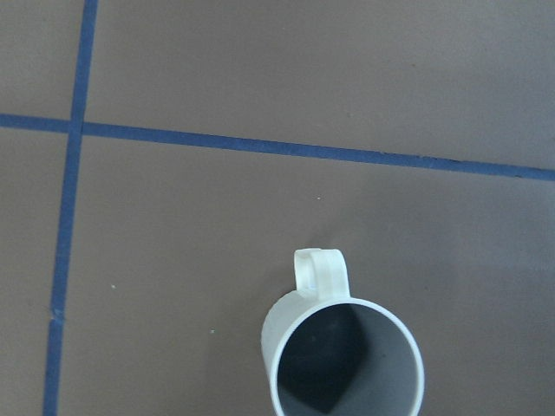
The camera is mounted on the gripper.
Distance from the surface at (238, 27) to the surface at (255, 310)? 0.22 metres
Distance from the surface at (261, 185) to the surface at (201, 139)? 0.06 metres
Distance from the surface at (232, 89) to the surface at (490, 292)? 0.26 metres
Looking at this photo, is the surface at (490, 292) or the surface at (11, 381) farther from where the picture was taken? The surface at (490, 292)
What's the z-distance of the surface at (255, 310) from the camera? 0.30 metres
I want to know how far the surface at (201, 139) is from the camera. 0.31 metres
